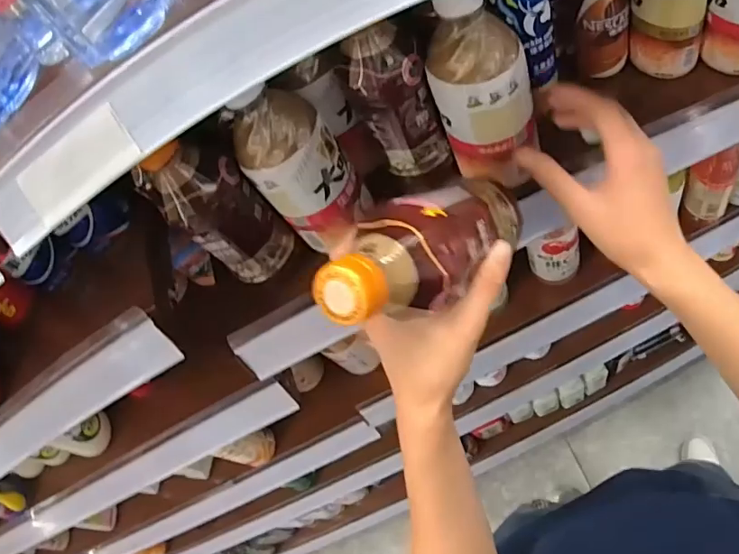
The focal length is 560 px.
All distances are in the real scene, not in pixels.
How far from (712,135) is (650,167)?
184mm

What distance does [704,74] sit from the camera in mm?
428

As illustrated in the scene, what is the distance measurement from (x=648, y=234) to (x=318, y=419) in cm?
65.8

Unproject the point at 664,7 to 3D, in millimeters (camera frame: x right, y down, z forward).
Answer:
(226, -225, 362)

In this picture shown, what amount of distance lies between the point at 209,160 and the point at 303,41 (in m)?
0.170

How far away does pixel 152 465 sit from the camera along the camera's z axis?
616mm

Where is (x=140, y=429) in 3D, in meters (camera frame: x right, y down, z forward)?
(-0.281, 0.174, 0.605)

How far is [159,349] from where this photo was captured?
39.0 centimetres

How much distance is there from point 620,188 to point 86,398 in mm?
422

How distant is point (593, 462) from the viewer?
1.381 meters

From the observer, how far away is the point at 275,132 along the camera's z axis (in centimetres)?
34.7

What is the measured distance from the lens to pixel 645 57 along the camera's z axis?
1.371 feet

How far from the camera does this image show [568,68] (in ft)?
1.521

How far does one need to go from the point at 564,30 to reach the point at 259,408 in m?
0.479

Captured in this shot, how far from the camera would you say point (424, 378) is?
32.3 centimetres

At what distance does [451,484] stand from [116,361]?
26.2cm

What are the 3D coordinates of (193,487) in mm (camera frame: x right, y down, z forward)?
(-308, 343, 852)

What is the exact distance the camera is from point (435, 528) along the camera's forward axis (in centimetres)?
35.6
